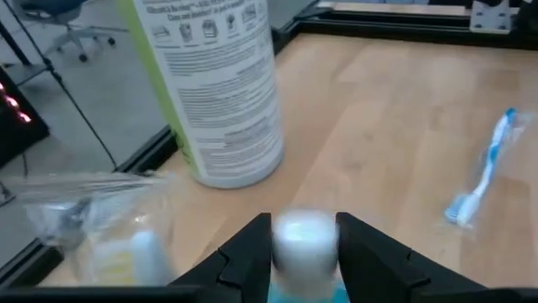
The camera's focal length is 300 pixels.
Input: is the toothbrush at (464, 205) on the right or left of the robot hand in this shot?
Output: Right
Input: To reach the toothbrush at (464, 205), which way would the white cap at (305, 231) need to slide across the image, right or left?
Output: Right
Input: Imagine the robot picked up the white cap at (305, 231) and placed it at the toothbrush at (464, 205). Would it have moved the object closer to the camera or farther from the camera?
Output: Farther
